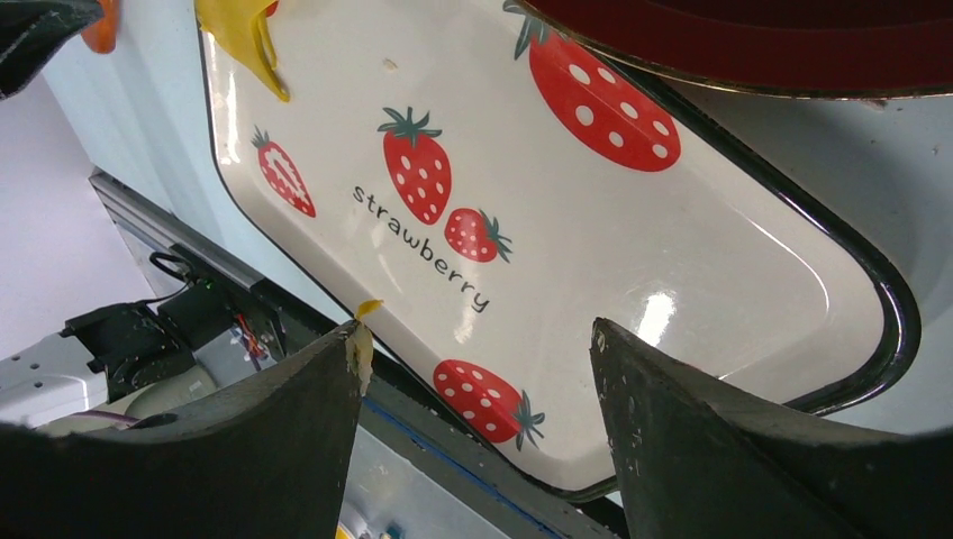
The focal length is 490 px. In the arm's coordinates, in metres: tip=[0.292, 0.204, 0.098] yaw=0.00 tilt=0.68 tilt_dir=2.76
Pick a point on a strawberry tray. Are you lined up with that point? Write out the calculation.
Strawberry tray: pixel (484, 179)
Going straight down, the gripper lands at: (598, 217)
Error right in the image: about -0.058 m
Error up in the image: about 0.001 m
Image right, in the arm's axes = (cos(yaw), sin(yaw)) = (cos(0.00), sin(0.00)) = (1.000, 0.000)
Image up, in the arm's axes = (-sin(yaw), cos(yaw)) = (0.000, 1.000)
Move = error right * image right + error up * image up = -0.058 * (1.000, 0.000) + 0.001 * (0.000, 1.000) = (-0.058, 0.001) m
Target = tip + move = (0.292, 0.204) + (-0.058, 0.001) = (0.234, 0.205) m
Distance to move = sqrt((-0.058)^2 + 0.001^2) = 0.058 m
Lined up (within 0.02 m)? 0.058 >= 0.02, so no
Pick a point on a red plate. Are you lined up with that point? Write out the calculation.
Red plate: pixel (805, 47)
Going straight down, the gripper lands at: (598, 217)
Error right in the image: about 0.052 m
Error up in the image: about 0.074 m
Image right, in the arm's axes = (cos(yaw), sin(yaw)) = (cos(0.00), sin(0.00)) = (1.000, 0.000)
Image up, in the arm's axes = (-sin(yaw), cos(yaw)) = (0.000, 1.000)
Move = error right * image right + error up * image up = 0.052 * (1.000, 0.000) + 0.074 * (0.000, 1.000) = (0.052, 0.074) m
Target = tip + move = (0.292, 0.204) + (0.052, 0.074) = (0.344, 0.278) m
Distance to move = sqrt(0.052^2 + 0.074^2) = 0.090 m
Lined up (within 0.02 m)? 0.090 >= 0.02, so no
